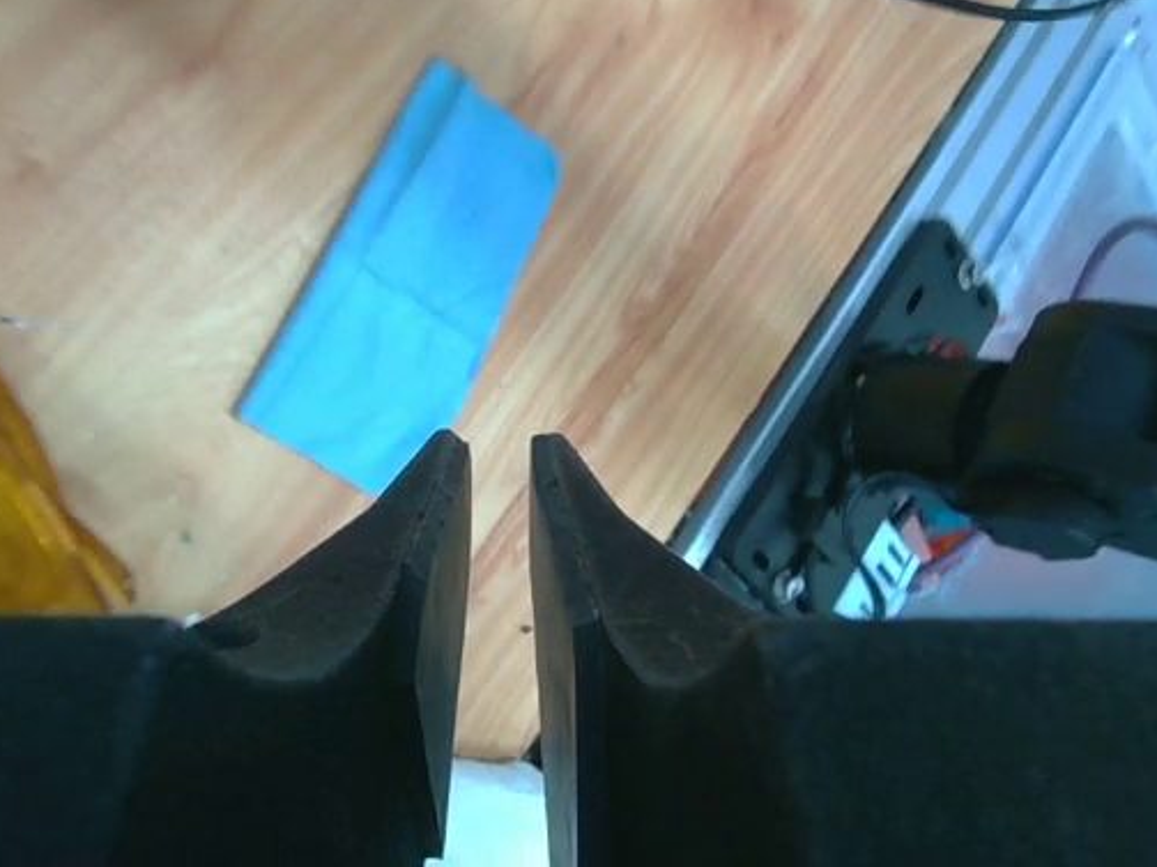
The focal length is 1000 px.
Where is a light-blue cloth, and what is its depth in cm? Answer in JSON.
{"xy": [369, 371], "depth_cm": 32.6}
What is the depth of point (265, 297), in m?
0.311
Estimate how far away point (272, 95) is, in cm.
30.9
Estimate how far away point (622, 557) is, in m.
0.094
